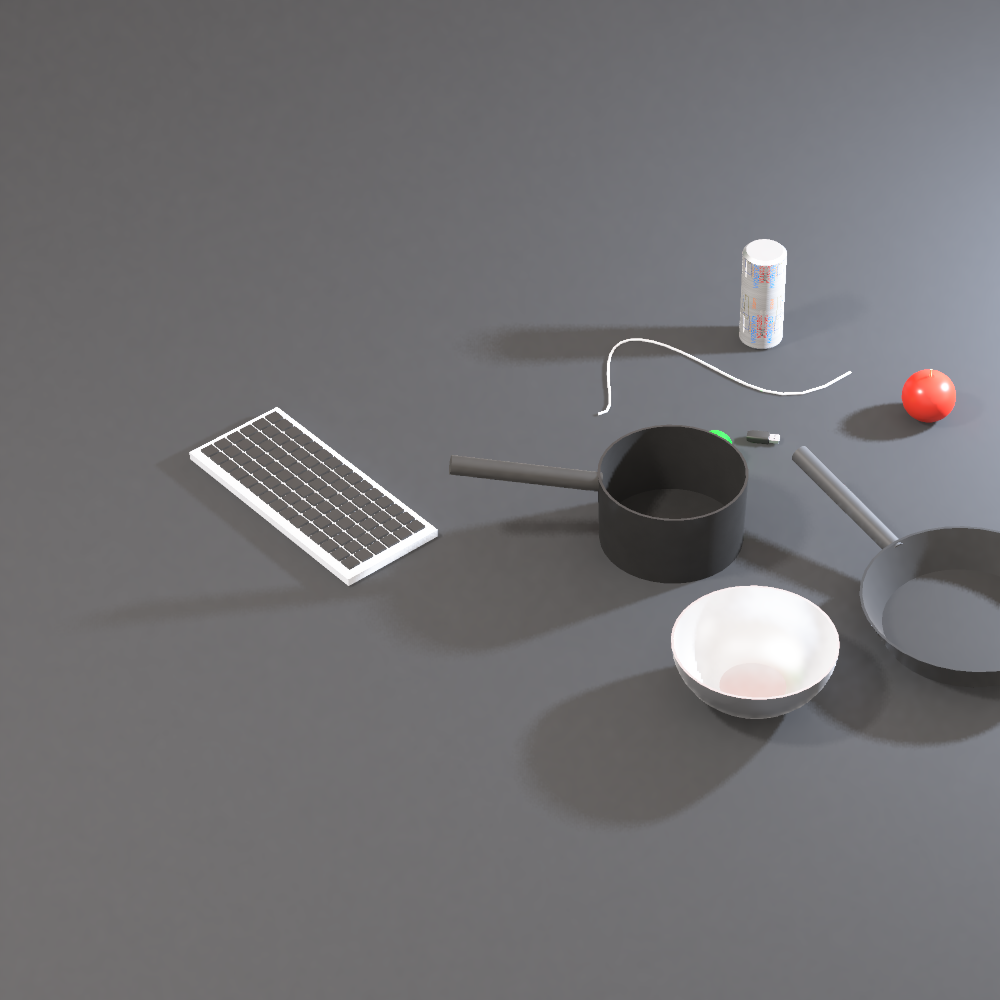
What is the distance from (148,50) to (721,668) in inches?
58.04

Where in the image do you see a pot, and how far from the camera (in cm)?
(653, 499), 371.4 cm

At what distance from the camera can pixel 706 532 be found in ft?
11.700

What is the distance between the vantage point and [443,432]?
3820 mm

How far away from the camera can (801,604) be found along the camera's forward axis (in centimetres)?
348.5

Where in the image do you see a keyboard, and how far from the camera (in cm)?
(313, 495), 370.8 cm

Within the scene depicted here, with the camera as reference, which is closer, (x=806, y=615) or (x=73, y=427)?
(x=806, y=615)

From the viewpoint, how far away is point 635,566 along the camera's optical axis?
3.607m

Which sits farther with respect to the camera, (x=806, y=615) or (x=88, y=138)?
(x=88, y=138)

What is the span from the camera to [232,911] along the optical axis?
3235mm

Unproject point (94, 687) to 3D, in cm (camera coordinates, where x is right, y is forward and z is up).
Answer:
(-44.1, 349.0, -20.4)

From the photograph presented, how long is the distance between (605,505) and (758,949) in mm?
617

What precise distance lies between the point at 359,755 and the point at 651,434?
54.6cm

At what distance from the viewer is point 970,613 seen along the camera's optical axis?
355.6 centimetres

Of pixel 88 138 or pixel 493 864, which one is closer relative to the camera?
pixel 493 864

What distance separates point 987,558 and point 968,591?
0.160 ft

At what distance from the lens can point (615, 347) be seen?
3.939 m

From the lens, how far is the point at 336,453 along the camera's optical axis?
3.771m

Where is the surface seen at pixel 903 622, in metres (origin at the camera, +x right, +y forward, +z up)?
(0.446, 3.547, -0.135)
